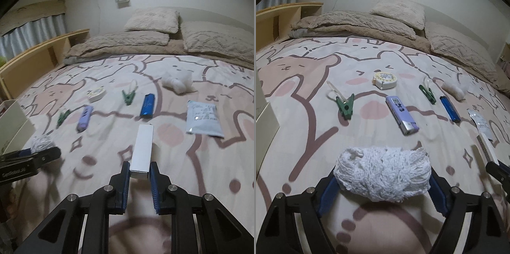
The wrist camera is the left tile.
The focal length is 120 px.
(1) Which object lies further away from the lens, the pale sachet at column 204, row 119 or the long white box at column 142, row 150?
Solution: pale sachet
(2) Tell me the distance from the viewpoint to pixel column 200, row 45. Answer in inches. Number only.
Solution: 18.8
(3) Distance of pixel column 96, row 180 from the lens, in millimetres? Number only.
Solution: 146
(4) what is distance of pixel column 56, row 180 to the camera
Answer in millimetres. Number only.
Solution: 156
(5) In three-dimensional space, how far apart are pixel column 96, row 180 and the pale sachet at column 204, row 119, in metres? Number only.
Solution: 0.196
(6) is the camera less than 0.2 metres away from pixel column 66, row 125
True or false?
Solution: False.
